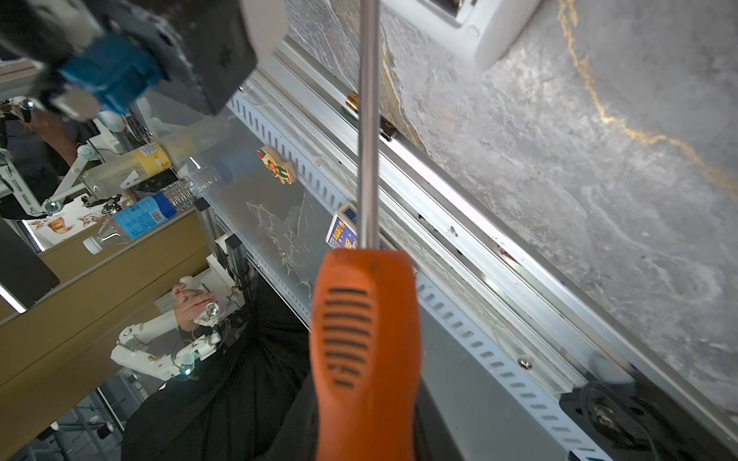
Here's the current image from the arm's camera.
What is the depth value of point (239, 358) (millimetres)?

880 millimetres

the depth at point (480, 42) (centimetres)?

12.2 centimetres

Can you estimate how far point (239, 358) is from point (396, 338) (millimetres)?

962 millimetres

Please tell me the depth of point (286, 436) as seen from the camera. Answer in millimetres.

67 millimetres

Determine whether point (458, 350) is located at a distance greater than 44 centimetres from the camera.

no

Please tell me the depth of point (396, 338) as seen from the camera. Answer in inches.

2.7 inches

